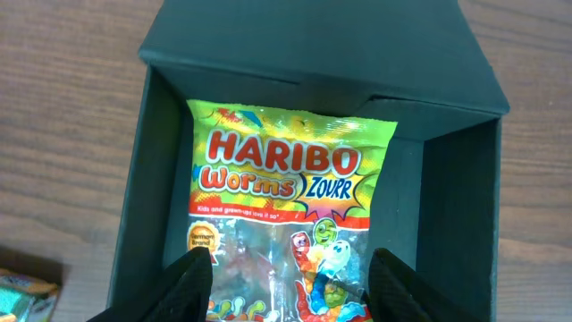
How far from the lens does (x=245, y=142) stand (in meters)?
0.200

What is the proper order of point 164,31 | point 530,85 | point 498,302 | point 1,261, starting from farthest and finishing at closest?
point 530,85
point 498,302
point 1,261
point 164,31

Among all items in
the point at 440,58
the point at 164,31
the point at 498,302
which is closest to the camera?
the point at 164,31

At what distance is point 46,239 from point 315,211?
0.619ft

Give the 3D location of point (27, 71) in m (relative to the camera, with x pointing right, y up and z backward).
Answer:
(-0.191, 0.066, -0.210)

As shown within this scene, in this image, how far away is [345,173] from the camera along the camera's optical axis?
20.6 cm

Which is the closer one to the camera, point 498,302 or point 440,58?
point 440,58

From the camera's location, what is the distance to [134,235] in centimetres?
15.1

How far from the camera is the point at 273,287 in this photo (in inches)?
7.66

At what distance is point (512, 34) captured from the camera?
259mm

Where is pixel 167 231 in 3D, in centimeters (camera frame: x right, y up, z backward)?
(-8.7, -5.0, -20.8)

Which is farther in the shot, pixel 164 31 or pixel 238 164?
pixel 238 164

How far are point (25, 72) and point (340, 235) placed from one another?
257 mm

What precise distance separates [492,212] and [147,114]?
0.631ft

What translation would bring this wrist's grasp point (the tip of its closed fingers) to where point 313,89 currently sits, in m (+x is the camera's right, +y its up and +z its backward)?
(0.014, 0.073, -0.063)

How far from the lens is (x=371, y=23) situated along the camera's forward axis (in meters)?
0.182

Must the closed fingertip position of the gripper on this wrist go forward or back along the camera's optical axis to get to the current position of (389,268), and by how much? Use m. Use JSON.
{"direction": "back", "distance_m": 0.018}

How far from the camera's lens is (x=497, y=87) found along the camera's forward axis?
6.64 inches

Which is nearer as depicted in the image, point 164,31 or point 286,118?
point 164,31

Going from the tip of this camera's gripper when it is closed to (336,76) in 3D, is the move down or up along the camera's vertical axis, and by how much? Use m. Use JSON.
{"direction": "up", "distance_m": 0.079}

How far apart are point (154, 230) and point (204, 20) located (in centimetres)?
12.8

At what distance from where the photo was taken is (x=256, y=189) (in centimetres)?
19.5

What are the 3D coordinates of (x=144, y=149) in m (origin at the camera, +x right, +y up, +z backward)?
(-0.075, 0.006, -0.151)

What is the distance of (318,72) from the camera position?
6.01 inches

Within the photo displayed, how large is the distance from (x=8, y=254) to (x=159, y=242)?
0.347 ft

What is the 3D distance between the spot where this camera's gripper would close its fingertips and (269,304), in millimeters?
116

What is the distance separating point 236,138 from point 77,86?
0.128 metres
